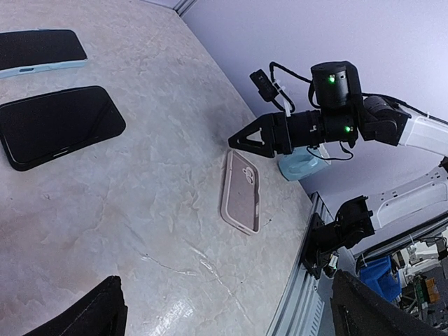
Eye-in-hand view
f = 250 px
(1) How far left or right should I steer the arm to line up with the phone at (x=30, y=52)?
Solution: Left: 24 cm
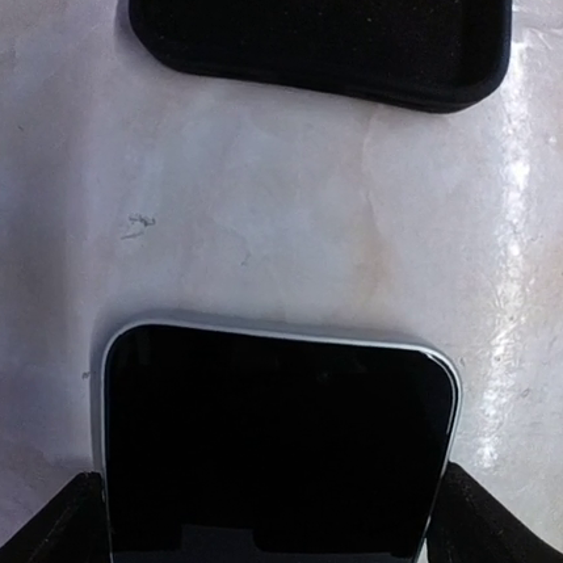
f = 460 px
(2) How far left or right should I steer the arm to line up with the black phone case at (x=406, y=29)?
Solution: Right: 3 cm
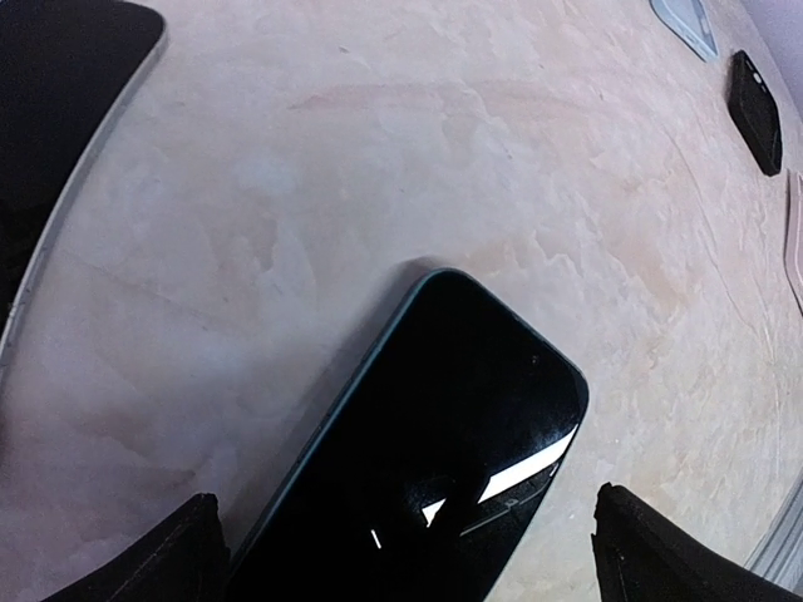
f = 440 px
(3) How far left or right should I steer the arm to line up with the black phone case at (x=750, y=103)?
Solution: Right: 31 cm
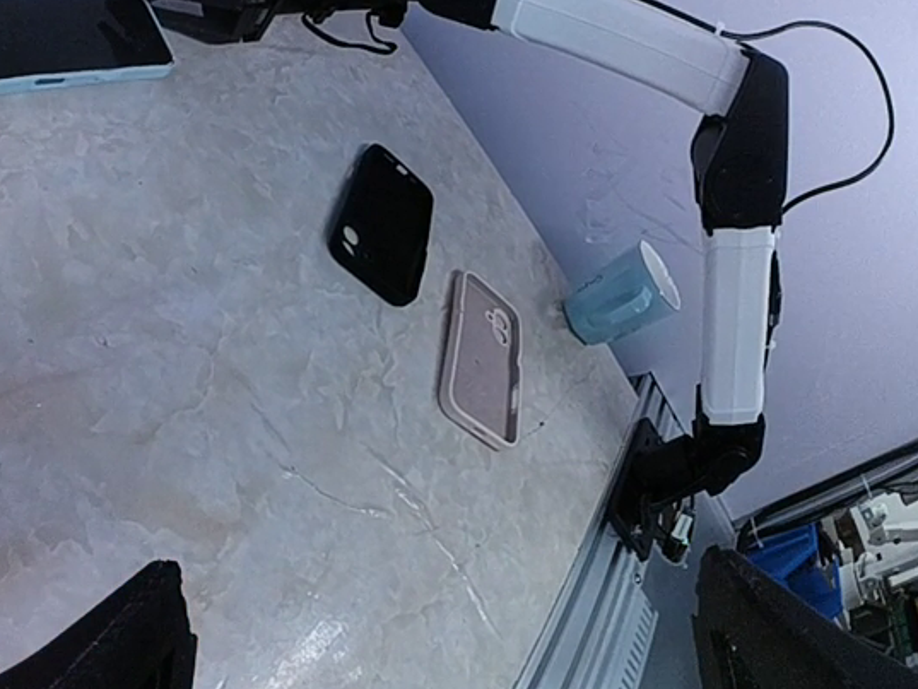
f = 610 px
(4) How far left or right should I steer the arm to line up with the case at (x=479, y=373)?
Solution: Right: 4 cm
